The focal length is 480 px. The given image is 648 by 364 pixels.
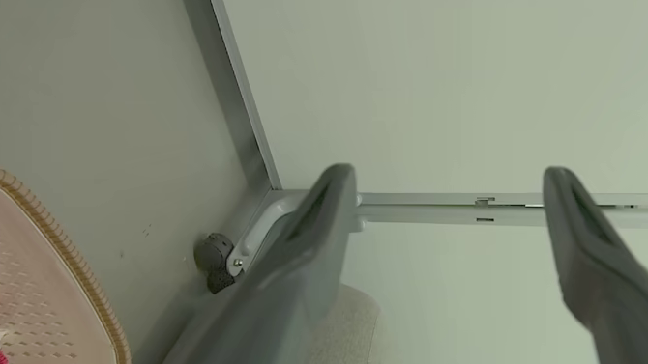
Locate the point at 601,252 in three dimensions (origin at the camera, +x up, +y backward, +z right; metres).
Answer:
(-0.012, -0.069, 0.044)

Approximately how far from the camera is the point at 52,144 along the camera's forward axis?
24.27 inches

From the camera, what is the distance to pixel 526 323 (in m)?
1.044

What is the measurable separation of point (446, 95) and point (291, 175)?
352 millimetres

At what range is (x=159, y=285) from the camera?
789 mm

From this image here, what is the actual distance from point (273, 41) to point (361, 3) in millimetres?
163

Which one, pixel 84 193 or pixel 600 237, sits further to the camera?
pixel 84 193

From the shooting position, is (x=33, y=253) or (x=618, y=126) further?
(x=618, y=126)

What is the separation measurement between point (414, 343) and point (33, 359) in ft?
2.828

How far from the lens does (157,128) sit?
77.6cm

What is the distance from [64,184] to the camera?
63.3 cm

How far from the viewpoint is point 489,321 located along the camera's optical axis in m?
1.068

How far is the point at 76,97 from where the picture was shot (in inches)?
25.29

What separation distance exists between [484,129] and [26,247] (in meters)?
0.626

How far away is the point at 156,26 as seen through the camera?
0.764 meters

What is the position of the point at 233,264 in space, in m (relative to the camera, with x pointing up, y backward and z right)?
(-0.138, -0.872, -0.146)

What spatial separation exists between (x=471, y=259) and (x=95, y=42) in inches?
29.48

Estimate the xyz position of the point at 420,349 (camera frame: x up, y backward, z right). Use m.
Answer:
(-0.423, -1.197, 0.245)

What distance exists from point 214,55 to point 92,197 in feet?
1.162

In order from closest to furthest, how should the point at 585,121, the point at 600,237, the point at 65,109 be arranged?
the point at 600,237, the point at 65,109, the point at 585,121

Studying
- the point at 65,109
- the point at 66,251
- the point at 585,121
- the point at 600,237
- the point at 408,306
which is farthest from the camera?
the point at 408,306

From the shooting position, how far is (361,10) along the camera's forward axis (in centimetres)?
71.4
